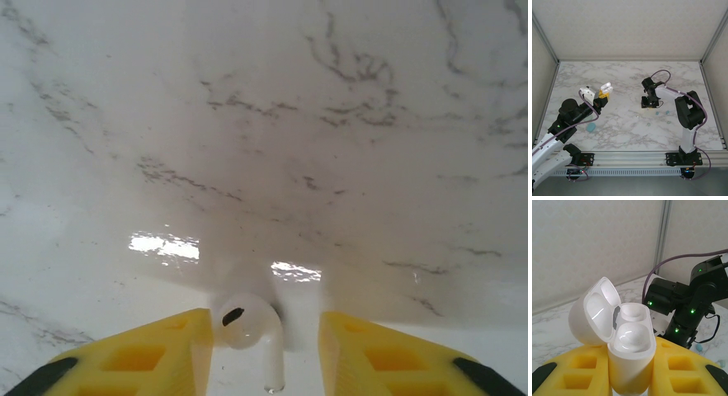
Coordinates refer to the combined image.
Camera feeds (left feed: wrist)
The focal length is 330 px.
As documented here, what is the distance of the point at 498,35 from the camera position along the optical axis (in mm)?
68

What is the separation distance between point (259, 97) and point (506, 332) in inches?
3.73

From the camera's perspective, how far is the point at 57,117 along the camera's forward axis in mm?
90

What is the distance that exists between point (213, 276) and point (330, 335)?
0.129 feet

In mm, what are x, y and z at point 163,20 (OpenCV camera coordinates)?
(-24, -43, 77)

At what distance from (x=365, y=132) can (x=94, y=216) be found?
0.083m

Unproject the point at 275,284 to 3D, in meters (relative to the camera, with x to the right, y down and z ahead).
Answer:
(0.003, 0.026, 0.098)

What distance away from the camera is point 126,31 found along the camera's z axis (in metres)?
0.079

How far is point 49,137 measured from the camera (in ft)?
0.304

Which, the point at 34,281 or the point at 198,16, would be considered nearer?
the point at 198,16

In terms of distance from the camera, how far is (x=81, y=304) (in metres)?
0.114

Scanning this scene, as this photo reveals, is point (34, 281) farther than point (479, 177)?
Yes

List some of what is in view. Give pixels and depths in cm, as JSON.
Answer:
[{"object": "small glossy white earbud", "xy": [241, 320], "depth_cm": 9.3}]

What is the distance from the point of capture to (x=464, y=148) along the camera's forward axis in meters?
0.077

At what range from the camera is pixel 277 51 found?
76mm

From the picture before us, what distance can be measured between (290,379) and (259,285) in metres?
0.039

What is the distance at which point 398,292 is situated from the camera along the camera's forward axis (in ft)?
0.305
